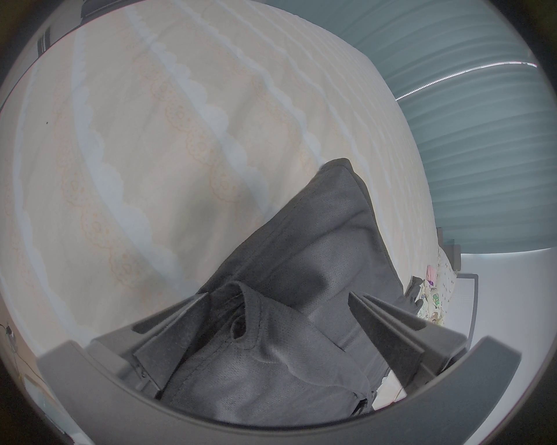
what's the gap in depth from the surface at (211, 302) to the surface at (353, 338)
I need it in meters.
0.061 meters
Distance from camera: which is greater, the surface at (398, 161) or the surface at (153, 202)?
The surface at (398, 161)
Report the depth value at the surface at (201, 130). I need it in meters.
0.083 meters
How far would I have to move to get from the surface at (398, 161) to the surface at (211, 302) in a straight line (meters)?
0.462 meters
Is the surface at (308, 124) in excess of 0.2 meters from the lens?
No
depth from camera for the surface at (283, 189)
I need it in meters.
0.115 meters
